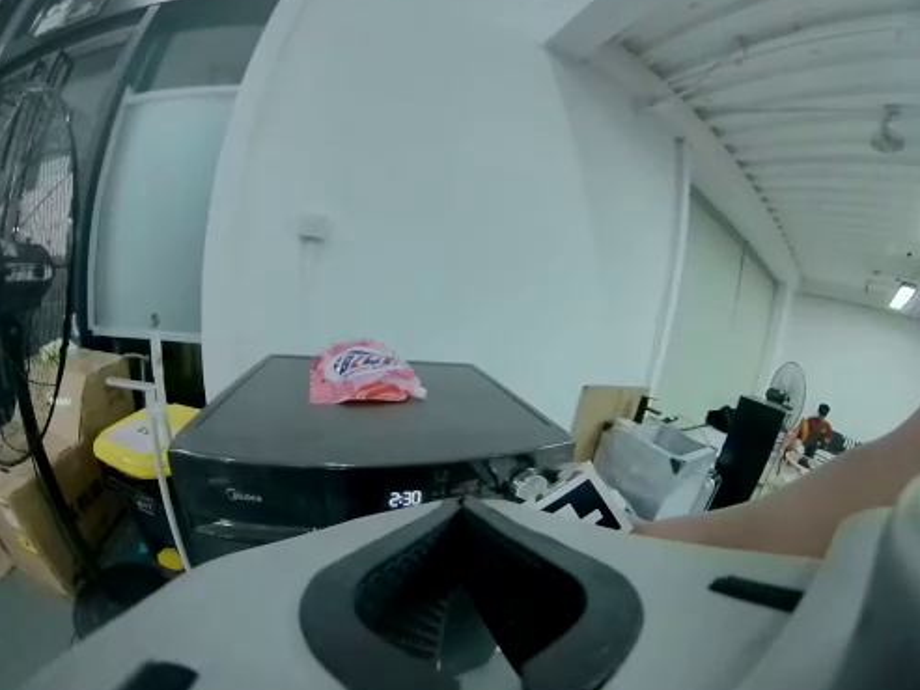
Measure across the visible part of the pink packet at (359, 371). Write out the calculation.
Actual size ≈ 21.9 cm
Endpoints: (309, 373), (412, 370)
Size in pixels = √((412 - 309)² + (373 - 370)²) = 103 px
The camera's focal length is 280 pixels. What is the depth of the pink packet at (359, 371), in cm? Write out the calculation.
Depth = focal length × actual size / size in pixels = 280 × 21.9 / 103 = 59.5 cm
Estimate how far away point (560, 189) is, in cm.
115.2
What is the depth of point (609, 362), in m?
1.518
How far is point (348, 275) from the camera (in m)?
0.976
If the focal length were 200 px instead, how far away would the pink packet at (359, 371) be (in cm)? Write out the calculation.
Depth = focal length × actual size / size in pixels = 200 × 21.9 / 103 = 42.5 cm
